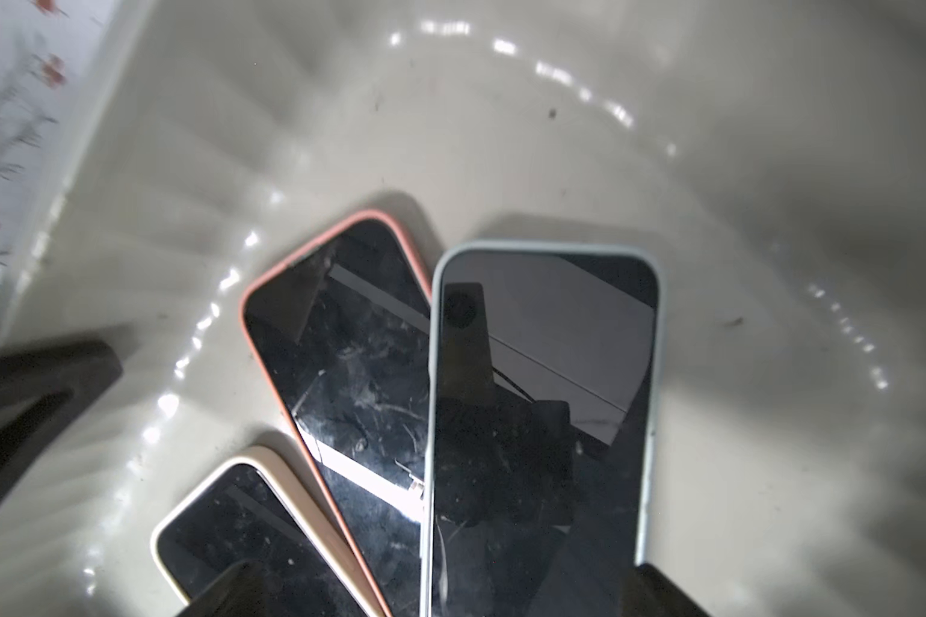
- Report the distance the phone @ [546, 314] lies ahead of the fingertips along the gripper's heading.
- ~5.8cm
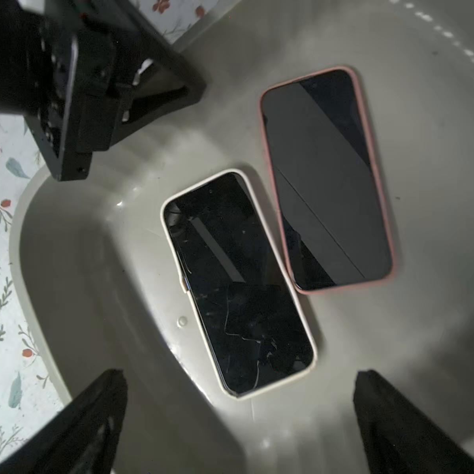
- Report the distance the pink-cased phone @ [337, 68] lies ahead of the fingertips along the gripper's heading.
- ~16.6cm
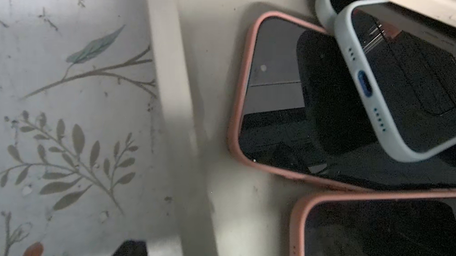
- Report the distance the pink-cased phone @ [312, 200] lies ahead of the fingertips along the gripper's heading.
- ~3.1cm
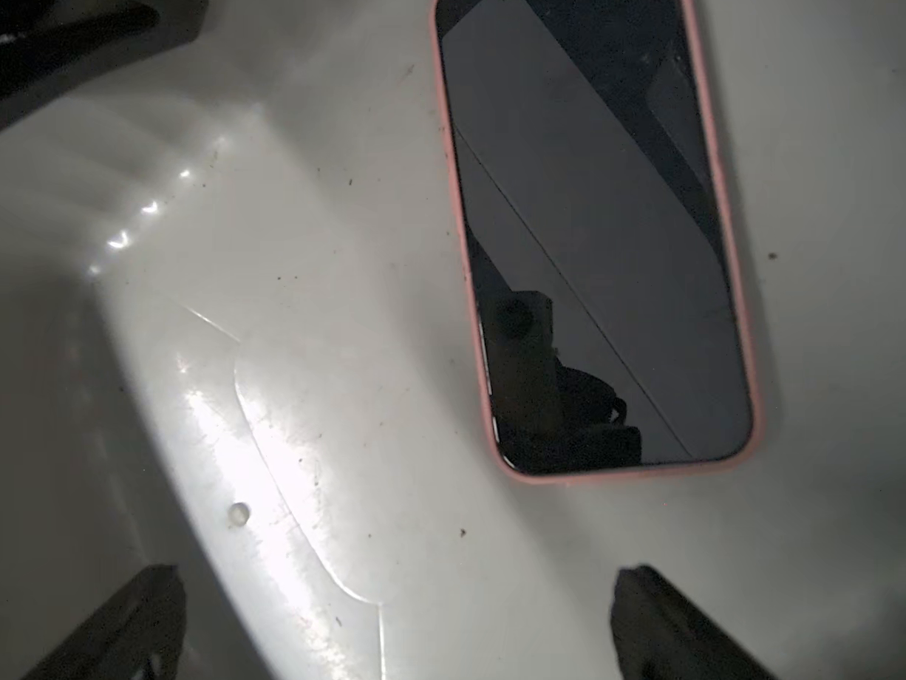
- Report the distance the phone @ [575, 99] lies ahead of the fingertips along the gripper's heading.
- ~10.1cm
